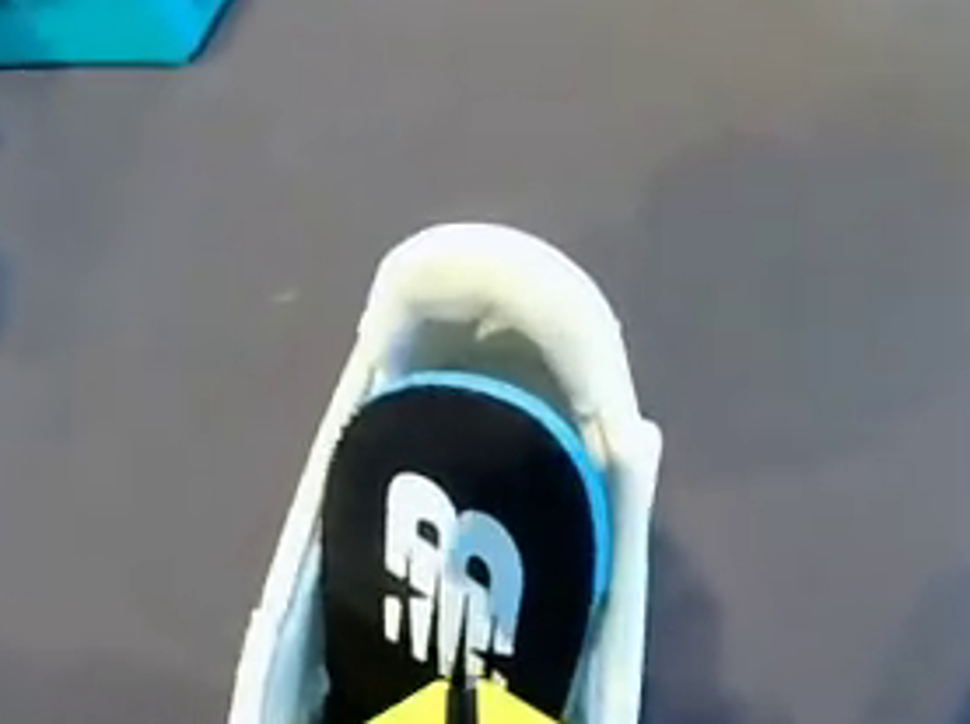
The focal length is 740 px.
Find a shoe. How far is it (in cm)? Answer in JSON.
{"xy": [467, 526], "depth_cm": 12.8}
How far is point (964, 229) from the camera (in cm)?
24.3
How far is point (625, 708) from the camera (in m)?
0.124
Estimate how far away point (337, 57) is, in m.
0.277
